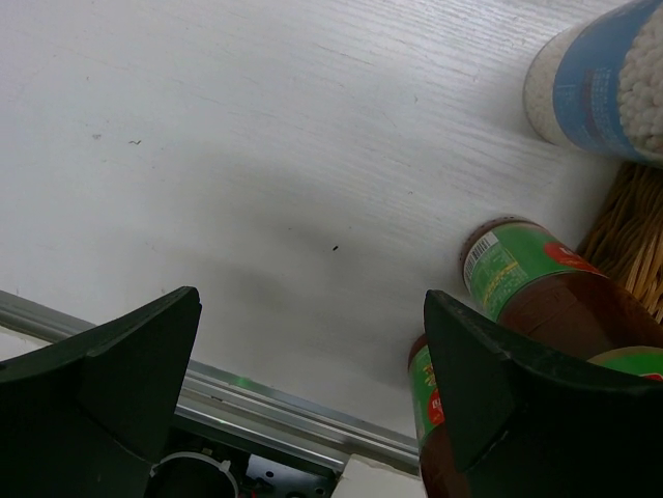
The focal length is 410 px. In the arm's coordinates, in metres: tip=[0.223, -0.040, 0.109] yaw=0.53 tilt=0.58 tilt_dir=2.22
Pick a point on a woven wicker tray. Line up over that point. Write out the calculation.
Woven wicker tray: pixel (623, 244)
Spot straight below the gripper: (330, 229)
Offset right in the picture ≈ 0.146 m
Offset up in the picture ≈ 0.005 m (as if seen from straight overhead; perspective puts the point's pixel below the landing spot)
Picture right, in the arm's axes = (cos(yaw), sin(yaw)) = (cos(0.53), sin(0.53)) = (0.863, 0.506)
Picture up, in the arm's axes = (-sin(yaw), cos(yaw)) = (-0.506, 0.863)
Move = offset right × picture right + offset up × picture up = 0.146 × (0.863, 0.506) + 0.005 × (-0.506, 0.863) = (0.123, 0.078) m
Goal = tip + move = (0.223, -0.040) + (0.123, 0.078) = (0.346, 0.038) m
Length of the move = √(0.123² + 0.078²) = 0.146 m
Lined up before the move (within 0.02 m)? 0.146 ≥ 0.02, so no
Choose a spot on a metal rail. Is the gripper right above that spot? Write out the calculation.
Metal rail: pixel (240, 407)
Spot straight below the gripper: (330, 229)
Offset right in the picture ≈ -0.070 m
Offset up in the picture ≈ -0.145 m
Picture right, in the arm's axes = (cos(yaw), sin(yaw)) = (cos(0.53), sin(0.53)) = (0.863, 0.506)
Picture up, in the arm's axes = (-sin(yaw), cos(yaw)) = (-0.506, 0.863)
Move = offset right × picture right + offset up × picture up = -0.070 × (0.863, 0.506) + (-0.145) × (-0.506, 0.863) = (0.013, -0.161) m
Goal = tip + move = (0.223, -0.040) + (0.013, -0.161) = (0.236, -0.201) m
Length of the move = √(0.013² + (-0.161)²) = 0.162 m
Lined up (within 0.02 m)? 0.162 ≥ 0.02, so no
